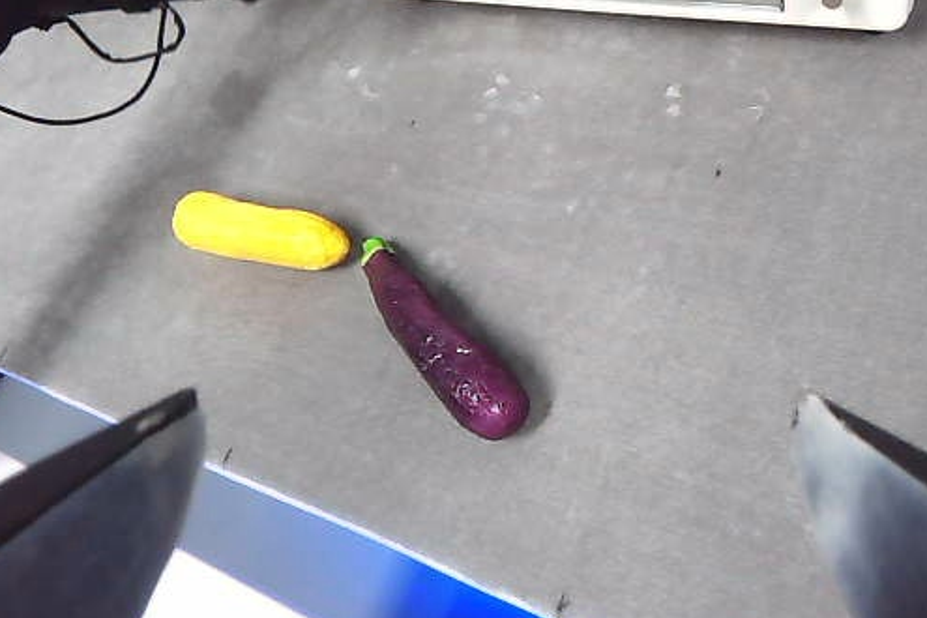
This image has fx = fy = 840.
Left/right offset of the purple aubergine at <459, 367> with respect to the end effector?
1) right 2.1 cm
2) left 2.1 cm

2) left 2.1 cm

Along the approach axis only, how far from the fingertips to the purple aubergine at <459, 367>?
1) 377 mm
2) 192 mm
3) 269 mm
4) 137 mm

3) 269 mm

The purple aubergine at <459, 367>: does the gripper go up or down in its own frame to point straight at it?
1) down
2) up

1) down

